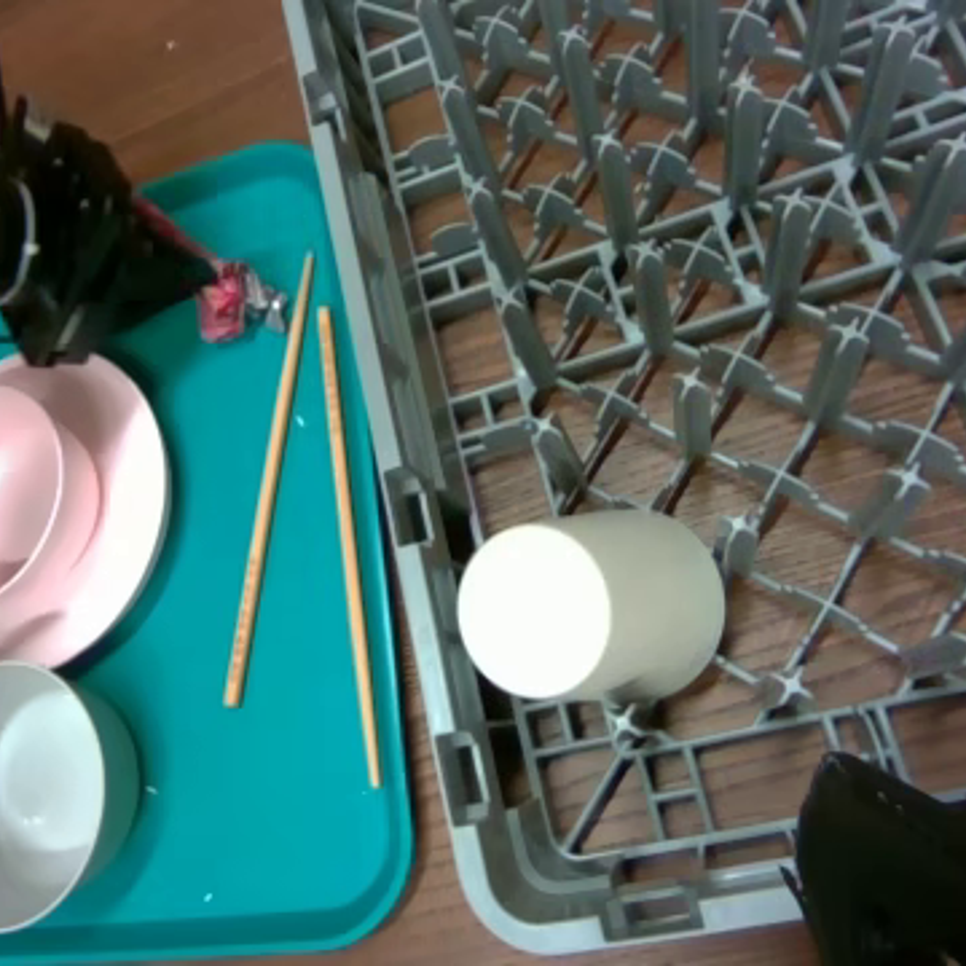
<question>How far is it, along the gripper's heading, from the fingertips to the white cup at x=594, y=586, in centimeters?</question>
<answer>~16 cm</answer>
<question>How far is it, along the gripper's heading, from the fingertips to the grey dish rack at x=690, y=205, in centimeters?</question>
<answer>~35 cm</answer>
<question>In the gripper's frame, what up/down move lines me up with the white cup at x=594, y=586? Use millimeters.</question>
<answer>down by 72 mm</answer>
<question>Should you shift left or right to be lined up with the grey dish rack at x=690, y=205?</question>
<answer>right</answer>
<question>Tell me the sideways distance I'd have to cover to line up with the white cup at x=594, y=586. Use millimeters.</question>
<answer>right by 65 mm</answer>
